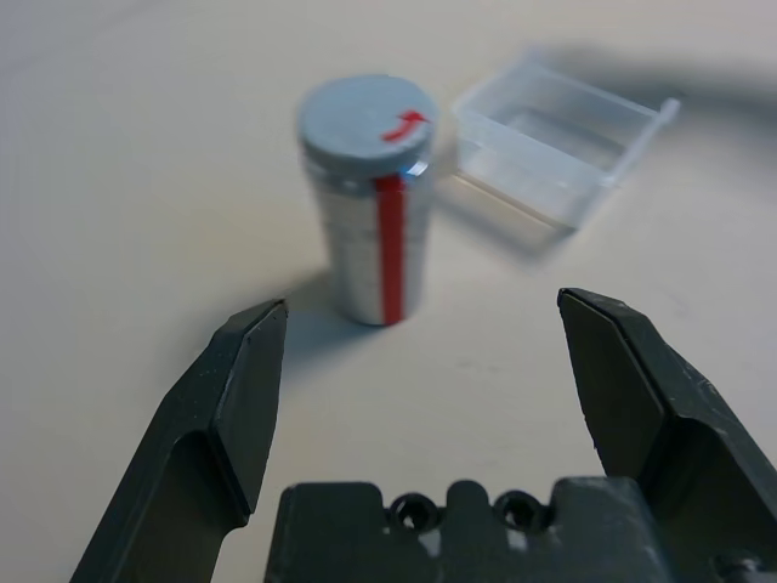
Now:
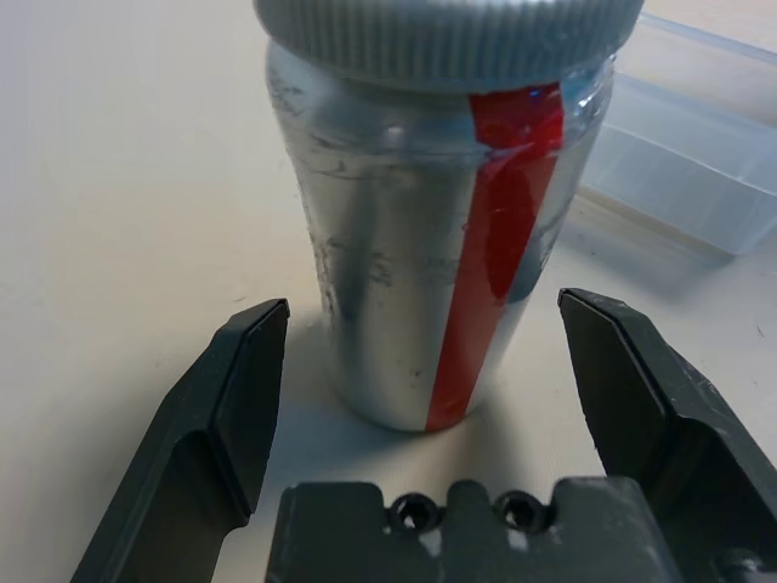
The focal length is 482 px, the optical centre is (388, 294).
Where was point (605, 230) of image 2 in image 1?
[492, 213]
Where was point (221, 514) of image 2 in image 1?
on the gripper
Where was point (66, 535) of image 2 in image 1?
hidden
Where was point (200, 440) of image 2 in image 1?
on the gripper
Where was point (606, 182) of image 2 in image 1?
[499, 181]
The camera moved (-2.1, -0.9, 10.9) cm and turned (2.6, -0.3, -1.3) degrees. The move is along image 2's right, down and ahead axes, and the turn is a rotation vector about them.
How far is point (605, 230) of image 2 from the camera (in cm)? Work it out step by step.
Same point in image 1: (492, 213)
Lens distortion: small
Corrected for the turn = (492, 213) rotated by (-2.6, 0.3, 1.3) degrees = (496, 238)
Shift in x = 496 - 605 = -109 px
Pixels from centre = 496 - 388 = 108 px
Depth = (focal length * move right - pixels from centre * move ahead) / shift = (482 * (-2.1) - 108 * 10.9) / (-109) = (-1012.2 - 1177.2) / (-109) = -2189.4 / (-109) = 20.1 cm
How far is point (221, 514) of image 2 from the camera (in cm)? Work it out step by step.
Same point in image 1: it moves with the camera, so can't triangulate
Estimated depth ≈ 8.5 cm
